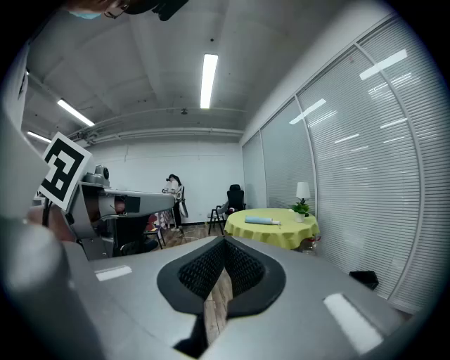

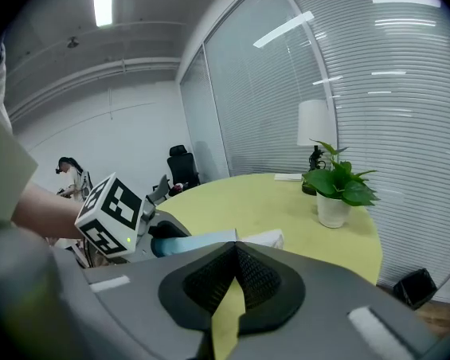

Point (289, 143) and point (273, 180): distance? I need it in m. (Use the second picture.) It comes to 0.29 m.
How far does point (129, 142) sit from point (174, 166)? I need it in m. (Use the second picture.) Roughly 0.98 m in a straight line.
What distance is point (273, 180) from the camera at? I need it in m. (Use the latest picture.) Roughly 0.69 m from the viewpoint.
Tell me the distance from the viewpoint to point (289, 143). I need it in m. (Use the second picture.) It's about 0.72 m away.
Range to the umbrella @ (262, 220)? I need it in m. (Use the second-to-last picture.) 0.92 m or so.
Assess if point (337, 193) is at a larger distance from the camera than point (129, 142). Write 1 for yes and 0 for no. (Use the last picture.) 0
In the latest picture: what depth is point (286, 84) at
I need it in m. I'd estimate 0.58 m.
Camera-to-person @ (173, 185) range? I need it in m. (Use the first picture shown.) Roughly 2.61 m.
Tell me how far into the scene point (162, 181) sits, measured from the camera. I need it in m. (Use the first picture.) 2.96 m or so.
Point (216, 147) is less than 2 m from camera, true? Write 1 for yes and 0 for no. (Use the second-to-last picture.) 0
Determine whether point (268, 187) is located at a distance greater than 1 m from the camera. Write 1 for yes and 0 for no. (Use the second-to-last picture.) 1
